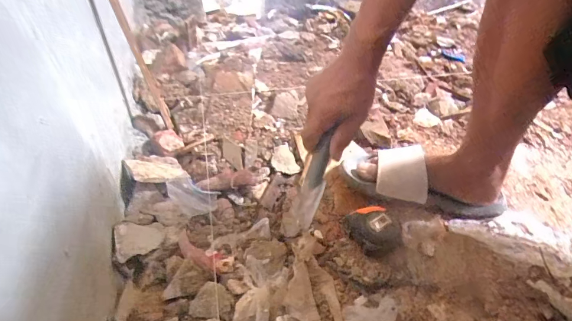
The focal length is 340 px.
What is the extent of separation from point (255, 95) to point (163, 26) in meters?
0.566

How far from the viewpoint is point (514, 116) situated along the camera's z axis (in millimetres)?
433

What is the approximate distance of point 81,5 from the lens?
51.9cm

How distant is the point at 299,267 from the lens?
43.6cm

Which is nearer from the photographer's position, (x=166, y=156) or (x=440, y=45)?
(x=166, y=156)

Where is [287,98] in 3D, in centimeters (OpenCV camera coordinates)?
(0.3, -13.6, 74.2)

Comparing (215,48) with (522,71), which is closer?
(522,71)

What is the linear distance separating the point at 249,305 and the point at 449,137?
0.550m

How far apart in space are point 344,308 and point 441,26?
1.112 m

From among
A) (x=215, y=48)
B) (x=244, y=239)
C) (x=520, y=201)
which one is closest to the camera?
(x=244, y=239)

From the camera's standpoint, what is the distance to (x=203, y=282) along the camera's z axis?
42.7 cm

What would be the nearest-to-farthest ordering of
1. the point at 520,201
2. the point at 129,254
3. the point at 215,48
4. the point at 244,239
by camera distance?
the point at 129,254
the point at 244,239
the point at 520,201
the point at 215,48

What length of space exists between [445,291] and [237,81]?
0.611 meters

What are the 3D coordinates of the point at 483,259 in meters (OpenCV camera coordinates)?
(0.279, 0.141, 0.475)

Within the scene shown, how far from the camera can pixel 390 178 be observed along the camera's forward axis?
1.738ft

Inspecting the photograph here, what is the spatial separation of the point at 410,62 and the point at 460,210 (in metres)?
0.522

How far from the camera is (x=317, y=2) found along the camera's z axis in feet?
4.141

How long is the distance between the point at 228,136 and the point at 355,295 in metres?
0.369

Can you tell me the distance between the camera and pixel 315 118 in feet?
1.270

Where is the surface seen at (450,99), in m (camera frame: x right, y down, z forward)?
(0.401, -0.149, 0.820)

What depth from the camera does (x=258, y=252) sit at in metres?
0.459

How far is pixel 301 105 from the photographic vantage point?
755 mm

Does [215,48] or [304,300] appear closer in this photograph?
[304,300]
